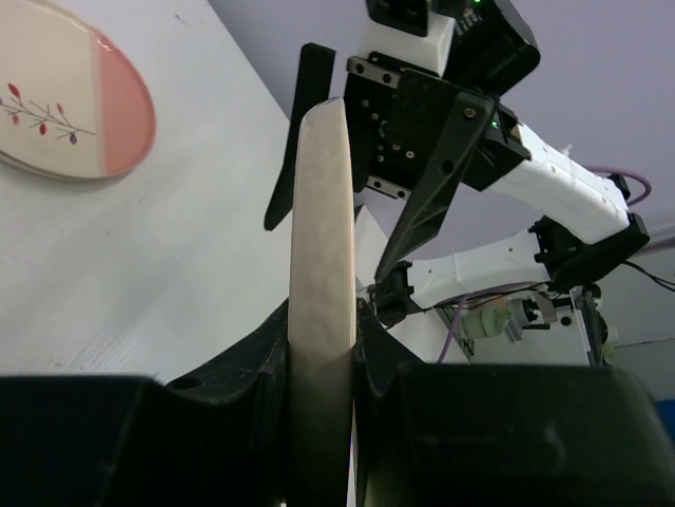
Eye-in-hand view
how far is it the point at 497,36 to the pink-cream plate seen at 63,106 ~434 millimetres
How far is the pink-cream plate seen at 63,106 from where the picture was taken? 437 millimetres or so.
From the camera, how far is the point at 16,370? The depth is 342 millimetres.
